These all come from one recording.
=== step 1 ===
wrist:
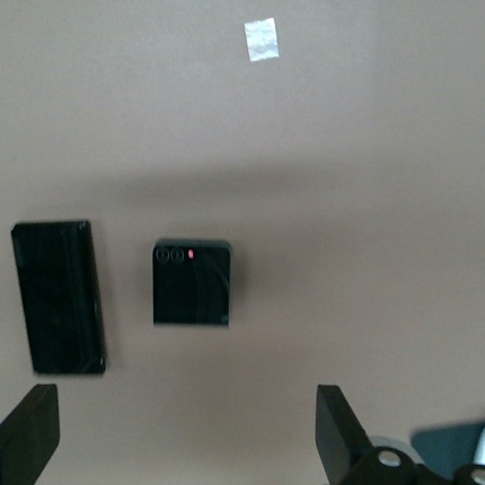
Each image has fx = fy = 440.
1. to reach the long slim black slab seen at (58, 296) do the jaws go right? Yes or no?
No.
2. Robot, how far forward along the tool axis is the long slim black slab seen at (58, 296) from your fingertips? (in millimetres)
247 mm.
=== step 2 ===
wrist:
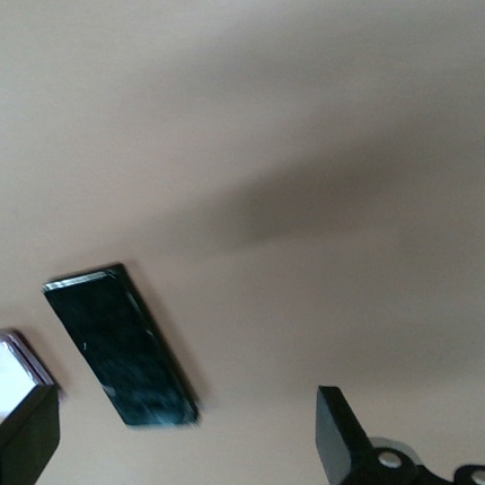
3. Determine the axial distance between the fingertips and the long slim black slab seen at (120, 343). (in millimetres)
170 mm.
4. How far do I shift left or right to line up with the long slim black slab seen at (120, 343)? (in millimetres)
64 mm to the left.
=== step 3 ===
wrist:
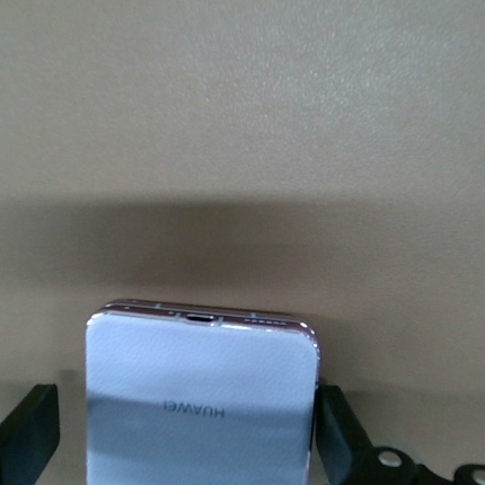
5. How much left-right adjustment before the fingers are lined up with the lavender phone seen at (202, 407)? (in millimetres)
6 mm to the right.
